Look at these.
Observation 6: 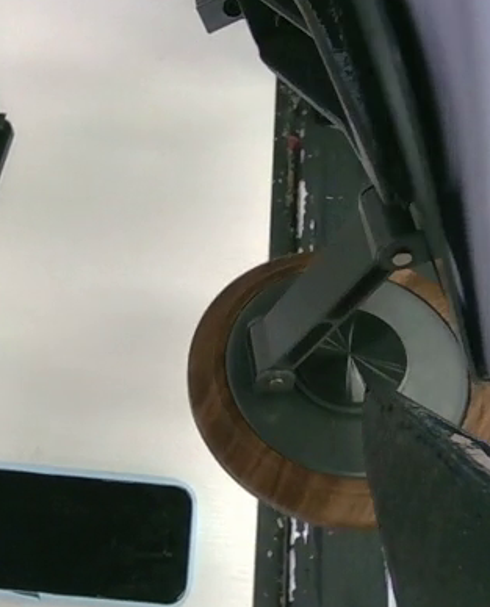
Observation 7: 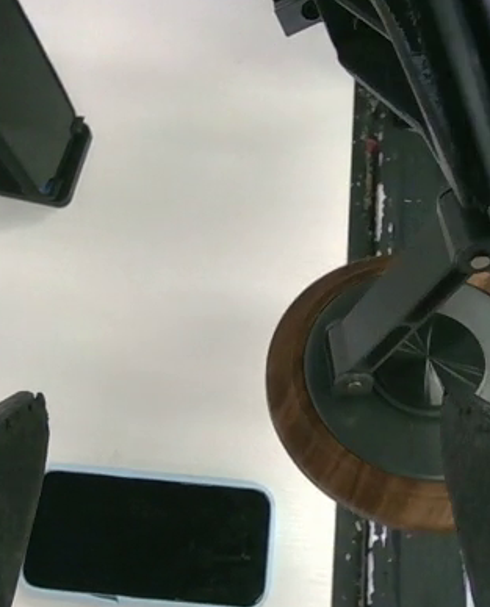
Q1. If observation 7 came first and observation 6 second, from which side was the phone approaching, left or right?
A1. Right

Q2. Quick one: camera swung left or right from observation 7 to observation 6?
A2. Right

